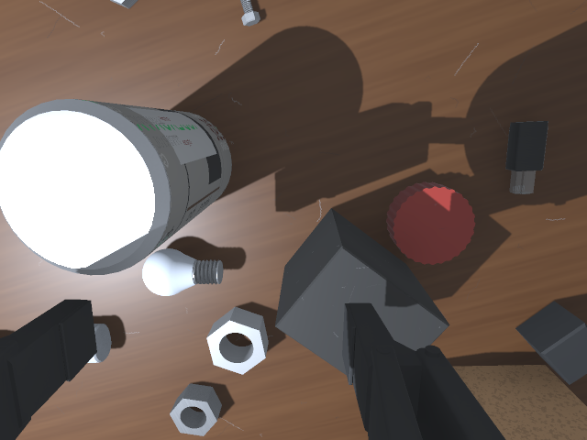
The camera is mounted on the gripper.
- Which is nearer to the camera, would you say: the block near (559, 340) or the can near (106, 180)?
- It looks like the can is nearer.
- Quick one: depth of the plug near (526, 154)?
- Estimated at 22.7 cm.
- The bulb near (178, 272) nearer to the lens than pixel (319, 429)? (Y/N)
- Y
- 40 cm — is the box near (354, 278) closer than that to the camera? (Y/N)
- Y
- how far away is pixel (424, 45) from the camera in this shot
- It's about 22.6 cm away.
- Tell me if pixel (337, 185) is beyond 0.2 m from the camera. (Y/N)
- Y
